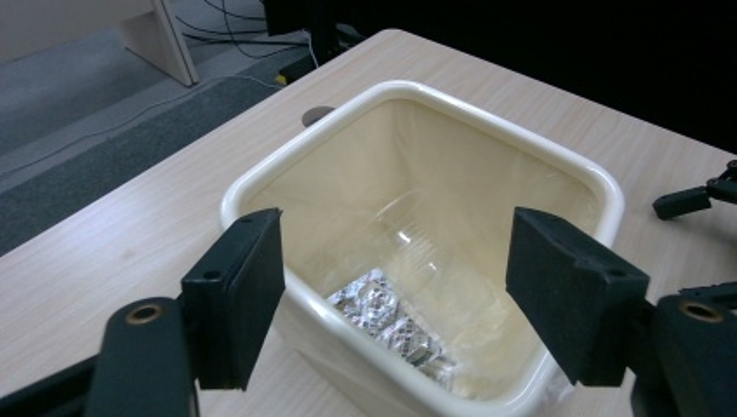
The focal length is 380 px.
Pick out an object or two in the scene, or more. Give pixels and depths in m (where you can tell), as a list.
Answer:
- bin [261,178]: 0.189 m
- clear plastic cup [418,238]

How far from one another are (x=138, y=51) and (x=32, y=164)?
28.93 inches

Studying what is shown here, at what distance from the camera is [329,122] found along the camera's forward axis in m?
0.216

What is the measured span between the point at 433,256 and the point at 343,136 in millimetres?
144

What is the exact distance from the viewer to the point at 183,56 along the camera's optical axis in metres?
1.554

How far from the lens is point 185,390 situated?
0.049m

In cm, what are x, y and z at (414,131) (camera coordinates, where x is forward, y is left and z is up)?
(26.2, -3.2, 5.4)

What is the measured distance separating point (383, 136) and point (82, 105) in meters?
1.787

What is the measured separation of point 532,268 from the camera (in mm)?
91

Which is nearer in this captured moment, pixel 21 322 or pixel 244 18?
pixel 21 322

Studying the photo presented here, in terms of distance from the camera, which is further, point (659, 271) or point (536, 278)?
point (659, 271)

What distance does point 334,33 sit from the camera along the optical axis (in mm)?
1568

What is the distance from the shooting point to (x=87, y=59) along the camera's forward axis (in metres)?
1.758

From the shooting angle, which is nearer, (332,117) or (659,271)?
(332,117)

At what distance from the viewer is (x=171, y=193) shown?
382 mm

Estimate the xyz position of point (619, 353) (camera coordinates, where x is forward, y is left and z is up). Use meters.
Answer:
(0.071, -0.047, -0.027)

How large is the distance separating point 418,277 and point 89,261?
28.8 centimetres

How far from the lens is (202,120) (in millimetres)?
1485
